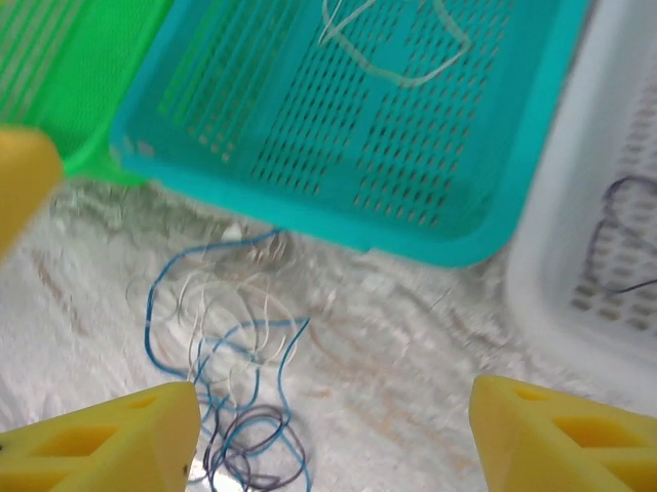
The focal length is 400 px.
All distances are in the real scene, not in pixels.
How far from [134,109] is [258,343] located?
19.0 centimetres

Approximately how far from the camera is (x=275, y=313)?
0.313m

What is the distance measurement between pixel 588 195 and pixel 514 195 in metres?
0.122

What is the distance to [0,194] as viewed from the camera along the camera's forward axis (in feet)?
0.300

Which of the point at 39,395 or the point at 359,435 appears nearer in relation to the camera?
the point at 359,435

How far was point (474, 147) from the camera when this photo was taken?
0.985 feet

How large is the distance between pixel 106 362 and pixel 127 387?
0.109ft

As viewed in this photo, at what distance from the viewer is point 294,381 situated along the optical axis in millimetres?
295

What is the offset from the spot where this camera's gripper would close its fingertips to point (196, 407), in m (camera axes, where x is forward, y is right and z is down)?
(0.001, -0.033, 0.003)

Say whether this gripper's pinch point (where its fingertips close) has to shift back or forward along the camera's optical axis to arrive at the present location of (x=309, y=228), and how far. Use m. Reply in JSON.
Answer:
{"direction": "forward", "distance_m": 0.116}

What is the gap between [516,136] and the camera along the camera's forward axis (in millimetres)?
190

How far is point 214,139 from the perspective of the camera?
0.330 meters

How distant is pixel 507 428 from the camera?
0.076 m

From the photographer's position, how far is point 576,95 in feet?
0.617

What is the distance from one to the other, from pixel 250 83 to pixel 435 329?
0.256 meters

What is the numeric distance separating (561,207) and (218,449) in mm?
277

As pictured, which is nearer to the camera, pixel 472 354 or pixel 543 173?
pixel 543 173

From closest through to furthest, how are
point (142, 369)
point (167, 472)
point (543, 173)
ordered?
point (167, 472) → point (543, 173) → point (142, 369)

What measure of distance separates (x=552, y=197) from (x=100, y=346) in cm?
36.5

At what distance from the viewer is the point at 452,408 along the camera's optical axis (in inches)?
10.28

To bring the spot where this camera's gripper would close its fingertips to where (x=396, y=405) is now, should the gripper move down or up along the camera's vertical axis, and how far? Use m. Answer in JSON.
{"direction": "down", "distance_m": 0.073}

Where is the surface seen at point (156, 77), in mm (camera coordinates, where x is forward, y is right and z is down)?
(278, -121, -118)

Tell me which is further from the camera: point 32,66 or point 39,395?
point 32,66

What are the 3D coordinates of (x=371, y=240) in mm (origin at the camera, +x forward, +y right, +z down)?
(198, 20, -3)

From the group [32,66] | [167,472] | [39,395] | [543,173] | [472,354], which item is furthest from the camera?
[32,66]

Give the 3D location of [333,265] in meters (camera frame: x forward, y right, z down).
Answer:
(0.311, 0.002, 0.015)

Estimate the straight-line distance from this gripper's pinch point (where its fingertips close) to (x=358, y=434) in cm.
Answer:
20.3
